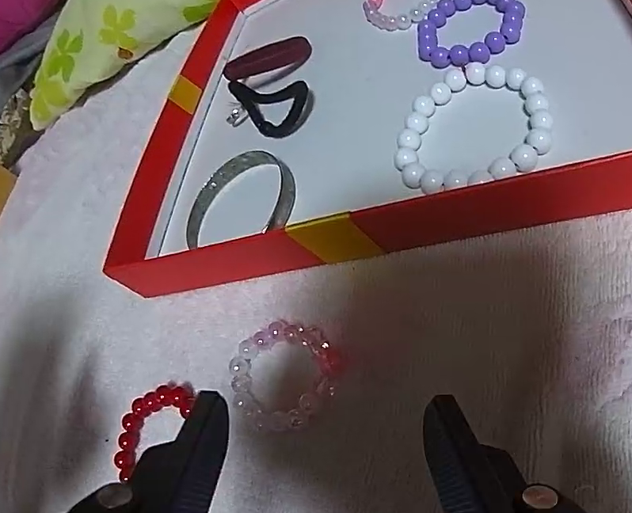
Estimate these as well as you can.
1. What depth would a depth sensor at the camera report for the surface at (230, 225)? I need it in millimeters. Number only.
234
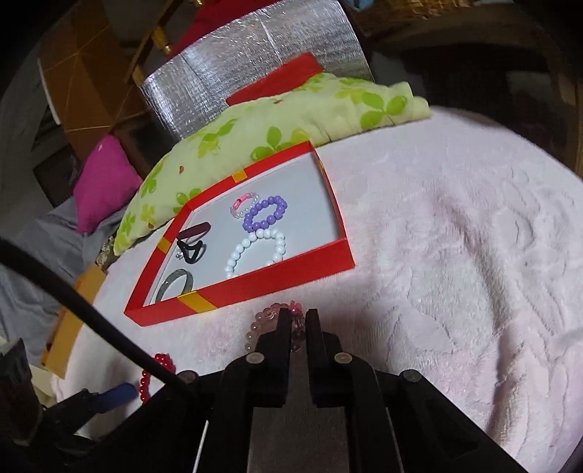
2. What depth would a depth sensor at the camera report for the surface at (329, 275)? I need it in millimeters. Number only.
166
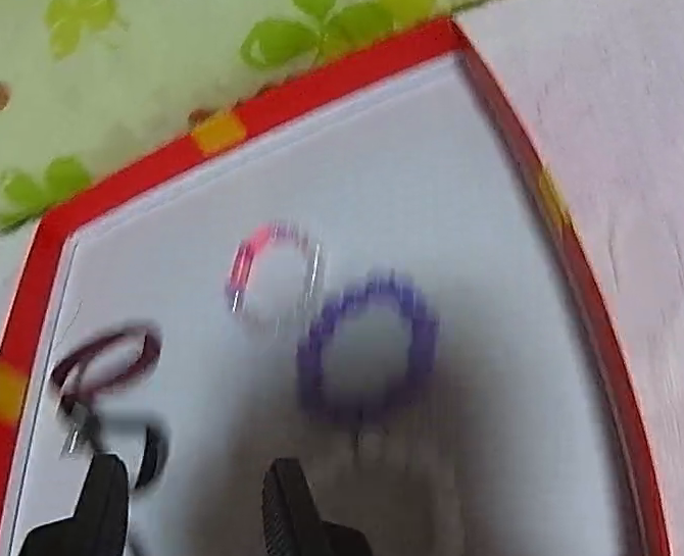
3. What depth would a depth sensor at the camera report for the surface at (457, 91)? I need it in millimeters. Number only.
291
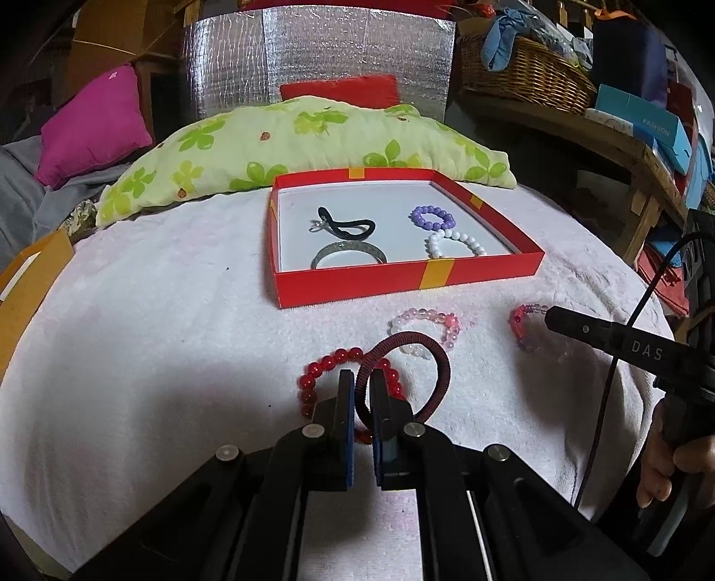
4. What depth would a depth sensor at the camera report for the surface at (444, 261)? I need it in millimeters. Number only.
207
